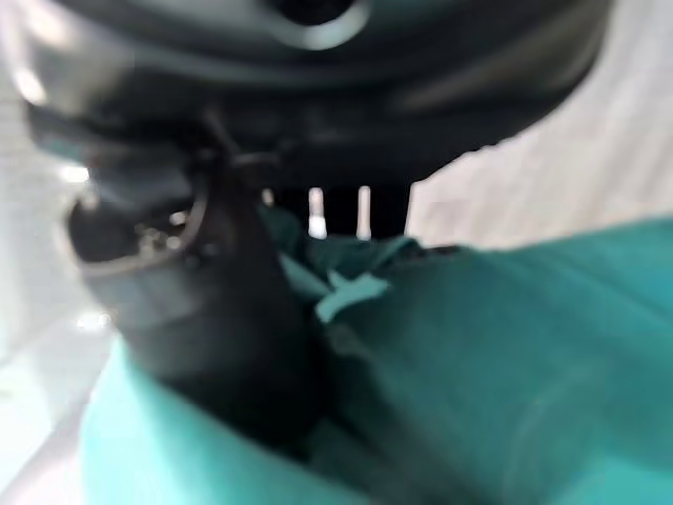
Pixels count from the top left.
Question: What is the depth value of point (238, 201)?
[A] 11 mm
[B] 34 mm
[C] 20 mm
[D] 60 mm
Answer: [D]

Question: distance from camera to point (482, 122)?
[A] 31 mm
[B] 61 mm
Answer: [B]

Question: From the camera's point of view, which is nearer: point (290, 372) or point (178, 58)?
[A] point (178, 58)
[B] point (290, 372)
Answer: [A]

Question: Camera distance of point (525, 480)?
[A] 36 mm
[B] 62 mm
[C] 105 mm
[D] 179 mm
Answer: [B]

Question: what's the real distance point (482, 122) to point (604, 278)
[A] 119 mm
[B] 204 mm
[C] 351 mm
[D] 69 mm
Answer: [D]

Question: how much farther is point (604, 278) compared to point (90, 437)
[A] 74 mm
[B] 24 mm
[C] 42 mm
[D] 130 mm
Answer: [B]

